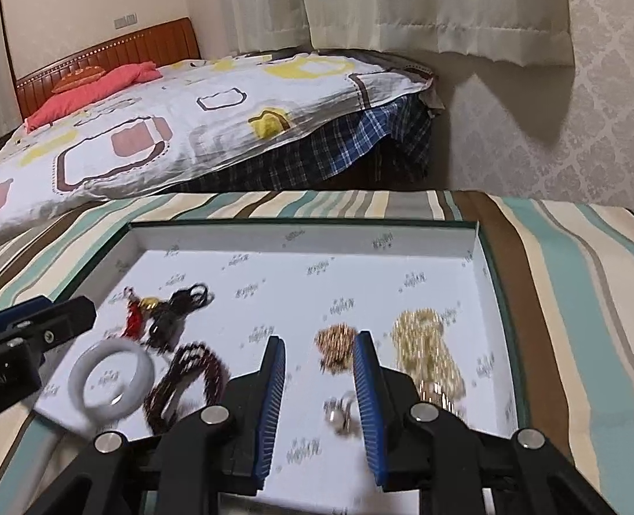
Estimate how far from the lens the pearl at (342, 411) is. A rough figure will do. It's 17 centimeters away.
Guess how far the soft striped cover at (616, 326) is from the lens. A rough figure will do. Estimated at 19 centimeters.
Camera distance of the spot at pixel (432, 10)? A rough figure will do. Depth: 66 centimeters.
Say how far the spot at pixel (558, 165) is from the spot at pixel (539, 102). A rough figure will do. It comes to 15 centimeters.
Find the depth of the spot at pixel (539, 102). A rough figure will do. About 61 centimeters.
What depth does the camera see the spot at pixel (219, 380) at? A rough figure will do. Somewhere near 20 centimeters.
